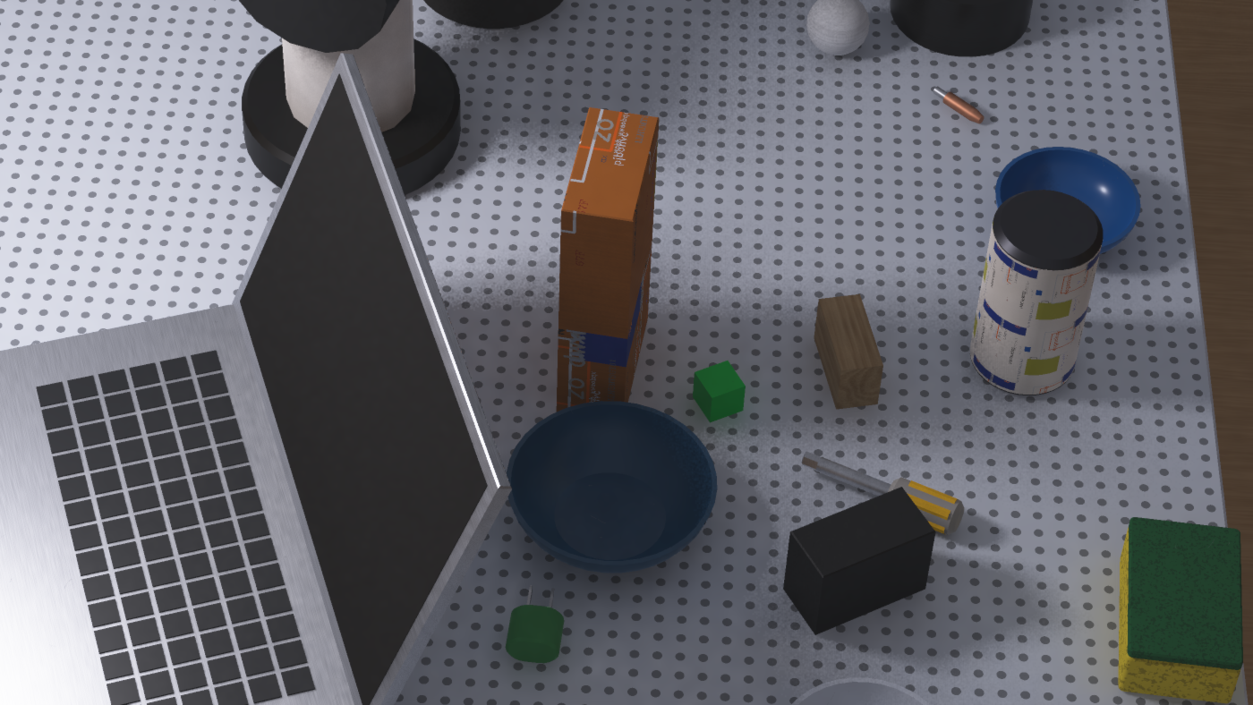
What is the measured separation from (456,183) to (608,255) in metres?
0.266

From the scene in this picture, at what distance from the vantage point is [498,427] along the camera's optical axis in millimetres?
1792

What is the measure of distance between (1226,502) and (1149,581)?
1.069 meters

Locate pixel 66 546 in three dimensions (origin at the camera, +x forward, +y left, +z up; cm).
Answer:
(170.6, 32.5, -11.2)

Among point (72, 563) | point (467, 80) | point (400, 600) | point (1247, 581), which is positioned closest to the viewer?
point (400, 600)

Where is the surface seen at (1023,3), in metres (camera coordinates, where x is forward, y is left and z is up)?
(2.013, -0.272, 0.239)

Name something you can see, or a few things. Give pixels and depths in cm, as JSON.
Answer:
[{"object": "can", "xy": [1035, 292], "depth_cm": 174.9}, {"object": "block", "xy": [848, 352], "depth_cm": 179.4}]

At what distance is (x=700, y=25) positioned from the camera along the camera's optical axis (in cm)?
204.0

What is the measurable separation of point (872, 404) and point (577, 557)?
239 millimetres

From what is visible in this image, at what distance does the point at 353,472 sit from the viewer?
165.9 centimetres

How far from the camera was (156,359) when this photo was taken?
1804mm

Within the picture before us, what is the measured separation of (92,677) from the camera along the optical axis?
1.645 m

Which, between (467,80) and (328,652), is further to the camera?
(467,80)

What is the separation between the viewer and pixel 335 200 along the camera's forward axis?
170.4cm

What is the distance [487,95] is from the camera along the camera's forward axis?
198.7 centimetres

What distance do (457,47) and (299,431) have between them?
1.285ft

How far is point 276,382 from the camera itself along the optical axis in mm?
1766

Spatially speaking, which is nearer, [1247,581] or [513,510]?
[513,510]
